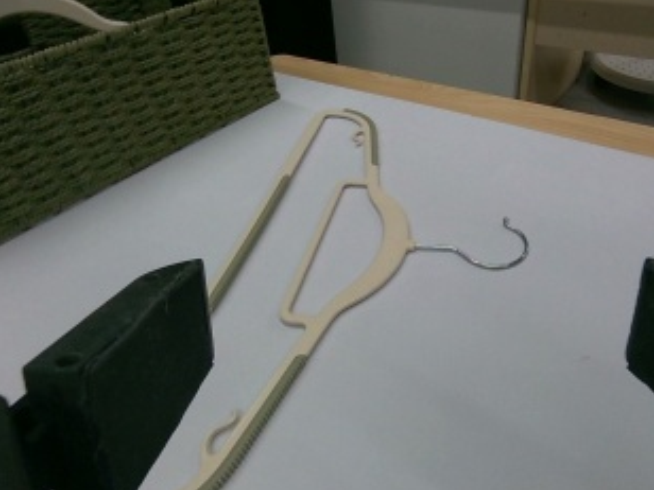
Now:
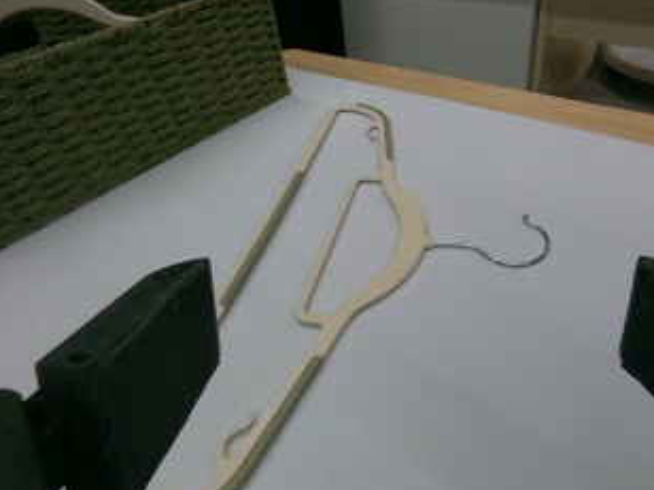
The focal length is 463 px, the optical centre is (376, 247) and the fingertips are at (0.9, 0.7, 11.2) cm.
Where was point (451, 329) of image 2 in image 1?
[431, 329]
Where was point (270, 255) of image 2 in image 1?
[256, 257]
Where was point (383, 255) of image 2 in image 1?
[366, 257]
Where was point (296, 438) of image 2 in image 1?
[278, 434]
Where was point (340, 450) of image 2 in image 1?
[322, 446]
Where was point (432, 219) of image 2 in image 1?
[414, 222]
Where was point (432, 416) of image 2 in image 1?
[413, 414]
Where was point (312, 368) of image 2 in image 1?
[295, 366]
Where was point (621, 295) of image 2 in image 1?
[607, 298]
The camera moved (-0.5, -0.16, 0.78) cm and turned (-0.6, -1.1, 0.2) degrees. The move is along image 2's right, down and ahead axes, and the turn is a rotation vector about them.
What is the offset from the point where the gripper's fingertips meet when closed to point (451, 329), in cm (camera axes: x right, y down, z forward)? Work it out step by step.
Match in image 1: (431, 329)
Lens distortion: small
Without the rotation = (431, 329) rotated by (0.6, 1.1, -0.2) degrees = (440, 324)
Shift in x = 440 − 451 = -11 px
Pixels from centre = 440 − 376 = 64 px
Depth = (focal length × move right − pixels from centre × move ahead) / shift = (463 × (-0.5) − 64 × 0.78) / (-11) = (-231.5 − 49.92) / (-11) = -281.42 / (-11) = 25.6 cm
Right of the camera = (x − centre x) × depth / focal length = (451 − 376) × 25.6 / 463 = 4.1 cm
Down from the camera = (y − centre y) × depth / focal length = (329 − 247) × 25.6 / 463 = 4.5 cm
From the fingertips = (right, down, depth) − fingertips = (4.1, 4.5, 25.6) − (0.9, 0.7, 11.2) = (3.2, 3.8, 14.4) cm
Would the fingertips close on that exact spot? no
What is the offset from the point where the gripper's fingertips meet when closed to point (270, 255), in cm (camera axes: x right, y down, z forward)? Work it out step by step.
Match in image 1: (256, 257)
Lens distortion: small
Without the rotation = (256, 257) rotated by (0.6, 1.1, -0.2) degrees = (265, 253)
Shift in x = 265 − 270 = -5 px, too small to triangulate
Estimated depth ≈ 32.5 cm
Right of the camera = (x − centre x) × depth / focal length = (270 − 376) × 32.5 / 463 = -7.4 cm
Down from the camera = (y − centre y) × depth / focal length = (255 − 247) × 32.5 / 463 = 0.6 cm
From the fingertips = (right, down, depth) − fingertips = (-7.4, 0.6, 32.5) − (0.9, 0.7, 11.2) = (-8.3, -0.1, 21.3) cm
Would the fingertips close on that exact spot? no
